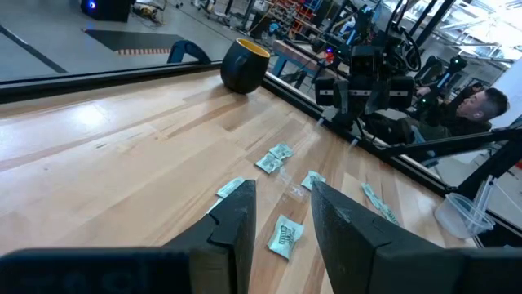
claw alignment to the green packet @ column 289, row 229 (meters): 0.022 to the right, 0.153 down
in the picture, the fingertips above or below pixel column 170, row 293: above
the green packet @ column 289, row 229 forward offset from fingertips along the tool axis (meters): 0.181
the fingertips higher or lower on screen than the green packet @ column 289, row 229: higher
